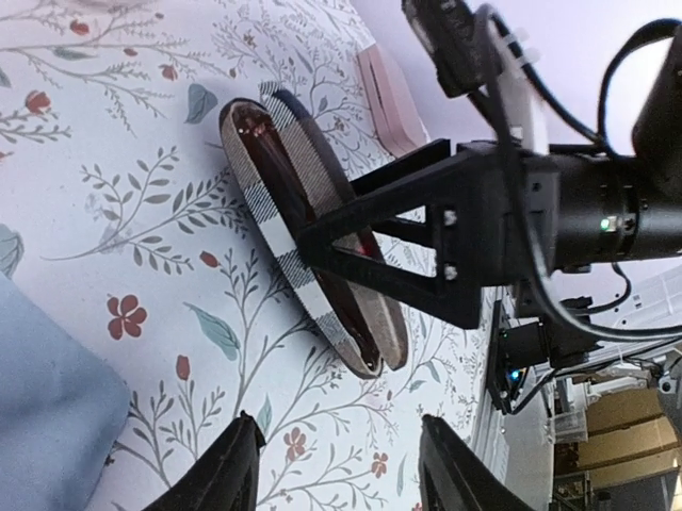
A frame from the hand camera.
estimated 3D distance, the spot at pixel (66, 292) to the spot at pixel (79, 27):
5.1 in
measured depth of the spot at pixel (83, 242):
4.3 in
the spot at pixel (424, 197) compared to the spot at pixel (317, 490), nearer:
the spot at pixel (424, 197)
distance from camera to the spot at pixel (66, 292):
3.9 in
